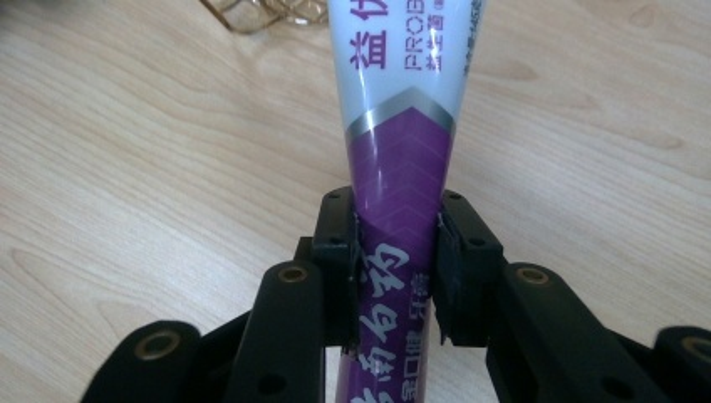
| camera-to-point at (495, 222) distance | 192 mm |
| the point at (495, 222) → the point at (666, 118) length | 109 mm |
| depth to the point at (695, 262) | 185 mm |
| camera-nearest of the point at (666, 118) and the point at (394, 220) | The point at (394, 220) |
